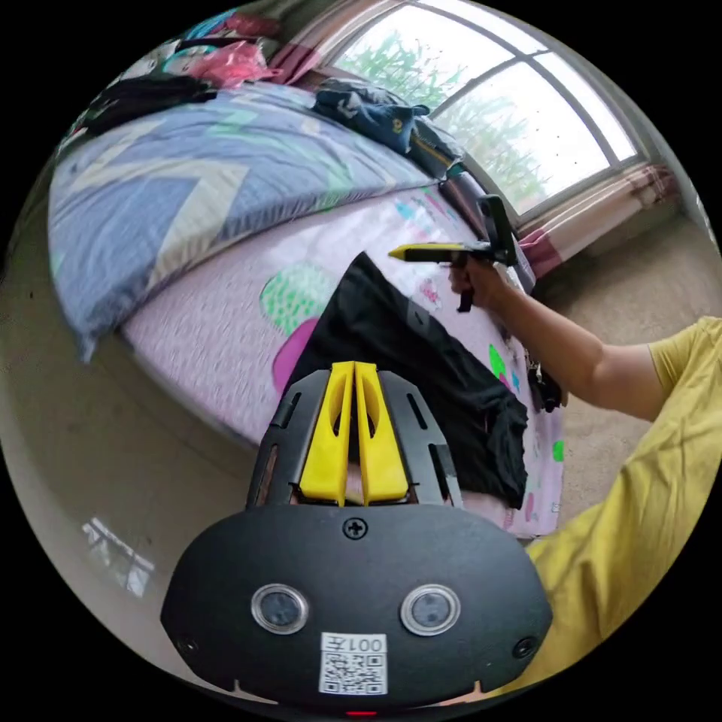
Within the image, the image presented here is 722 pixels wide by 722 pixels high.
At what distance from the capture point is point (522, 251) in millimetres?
1288

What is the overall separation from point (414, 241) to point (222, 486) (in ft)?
3.46

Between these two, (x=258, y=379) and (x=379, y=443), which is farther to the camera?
(x=258, y=379)

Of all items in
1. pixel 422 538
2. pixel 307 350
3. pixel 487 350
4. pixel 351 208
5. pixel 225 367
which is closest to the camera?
pixel 422 538

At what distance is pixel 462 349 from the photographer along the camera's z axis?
444 mm

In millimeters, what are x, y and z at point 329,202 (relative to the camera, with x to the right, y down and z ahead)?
(-62, -293, 308)

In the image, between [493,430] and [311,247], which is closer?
[311,247]

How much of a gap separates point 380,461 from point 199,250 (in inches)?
9.80

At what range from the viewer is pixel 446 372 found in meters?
0.38

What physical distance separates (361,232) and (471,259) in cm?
22.2

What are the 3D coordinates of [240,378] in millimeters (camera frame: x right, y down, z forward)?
(-120, 11, 186)

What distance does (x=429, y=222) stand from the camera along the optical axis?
644 mm

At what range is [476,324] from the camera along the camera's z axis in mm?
579

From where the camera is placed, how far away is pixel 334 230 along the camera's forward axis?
0.33 metres

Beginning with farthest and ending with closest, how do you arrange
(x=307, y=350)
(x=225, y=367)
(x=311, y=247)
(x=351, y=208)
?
(x=351, y=208)
(x=311, y=247)
(x=307, y=350)
(x=225, y=367)

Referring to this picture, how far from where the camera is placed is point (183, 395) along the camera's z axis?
15.1 centimetres

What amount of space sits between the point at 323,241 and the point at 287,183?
4.37 inches

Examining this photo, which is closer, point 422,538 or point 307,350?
point 422,538

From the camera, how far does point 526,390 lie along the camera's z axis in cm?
80.1

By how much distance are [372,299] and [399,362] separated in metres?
0.10

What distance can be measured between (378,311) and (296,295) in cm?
12.7

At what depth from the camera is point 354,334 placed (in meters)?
0.26

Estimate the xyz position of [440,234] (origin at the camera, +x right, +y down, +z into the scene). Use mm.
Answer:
(285, -493, 669)
